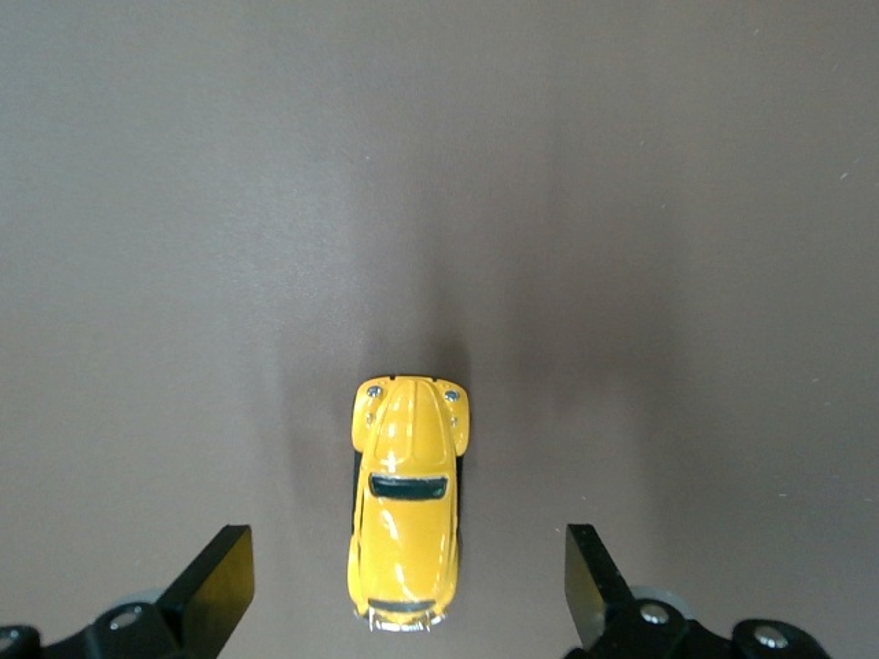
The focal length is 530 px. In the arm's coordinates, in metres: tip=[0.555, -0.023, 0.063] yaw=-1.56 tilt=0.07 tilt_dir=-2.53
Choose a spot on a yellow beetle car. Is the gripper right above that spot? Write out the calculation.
Yellow beetle car: at (409, 429)
Spot straight below the gripper: (412, 487)
Error right in the image ~ 0.000 m
Error up in the image ~ 0.020 m
Image right, in the arm's axes = (cos(yaw), sin(yaw)) = (cos(-1.56), sin(-1.56)) = (0.011, -1.000)
Image up, in the arm's axes = (-sin(yaw), cos(yaw)) = (1.000, 0.011)
Move = error right * image right + error up * image up = 0.000 * (0.011, -1.000) + 0.020 * (1.000, 0.011) = (0.020, 0.000) m
Goal = tip + move = (0.555, -0.023) + (0.020, 0.000) = (0.575, -0.023) m
Length of the move = sqrt(0.020**2 + 0.000**2) = 0.02000 m
Lined up (within 0.02 m)? 0.02000 >= 0.02, so no
